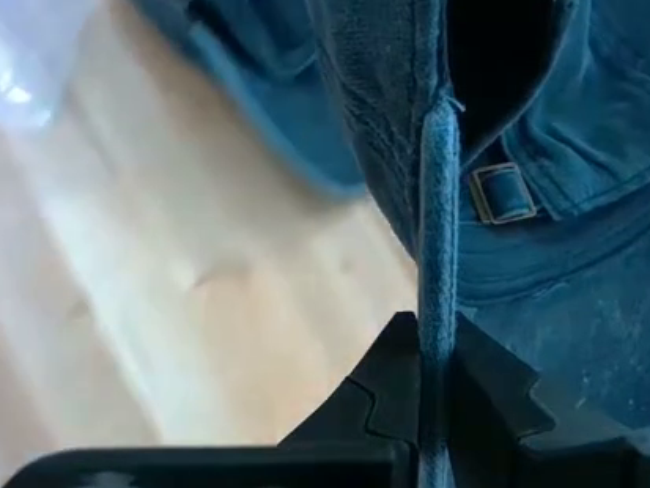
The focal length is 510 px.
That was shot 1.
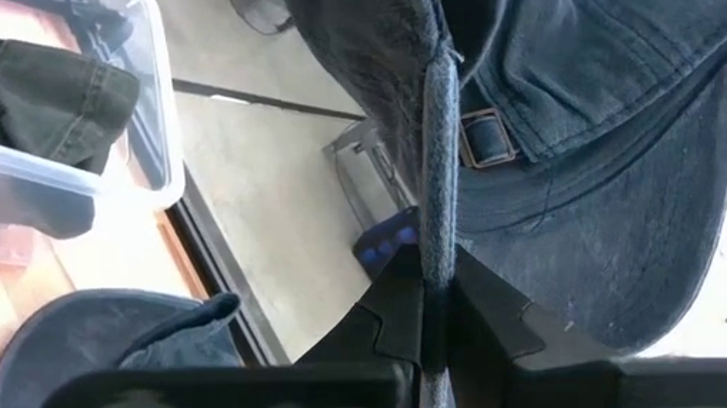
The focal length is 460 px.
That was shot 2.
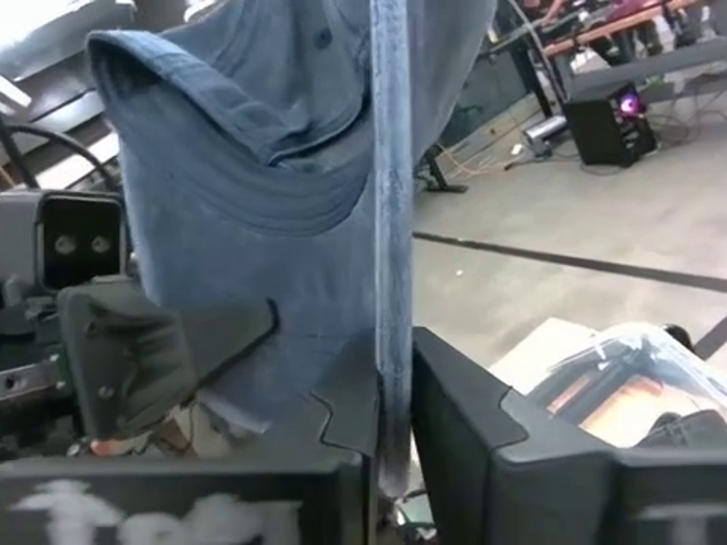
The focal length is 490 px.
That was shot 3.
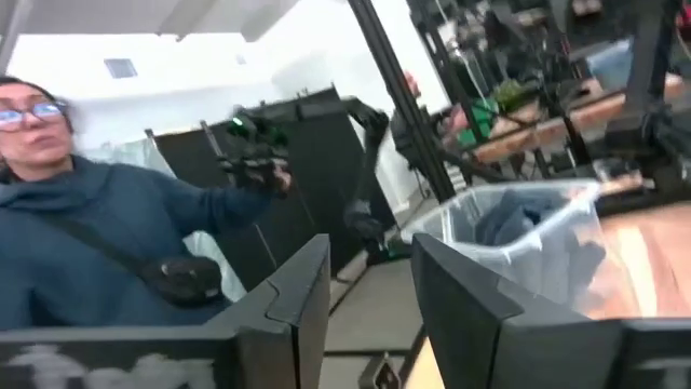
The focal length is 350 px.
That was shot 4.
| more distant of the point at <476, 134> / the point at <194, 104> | The point at <194, 104>. |
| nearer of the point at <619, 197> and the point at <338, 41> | The point at <619, 197>. |
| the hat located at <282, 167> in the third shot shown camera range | 15.8 cm. |
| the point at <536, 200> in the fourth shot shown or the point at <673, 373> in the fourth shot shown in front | The point at <673, 373> in the fourth shot shown. |
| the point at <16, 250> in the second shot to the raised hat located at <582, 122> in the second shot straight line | 40.9 cm. |
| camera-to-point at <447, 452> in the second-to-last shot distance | 7.8 cm. |
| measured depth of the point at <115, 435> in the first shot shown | 28.8 cm. |
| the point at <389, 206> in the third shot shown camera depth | 8.6 cm. |
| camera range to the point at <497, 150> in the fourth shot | 170.4 cm. |
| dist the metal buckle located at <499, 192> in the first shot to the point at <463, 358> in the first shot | 10.2 cm. |
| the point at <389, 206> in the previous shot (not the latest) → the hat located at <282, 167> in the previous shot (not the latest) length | 8.1 cm. |
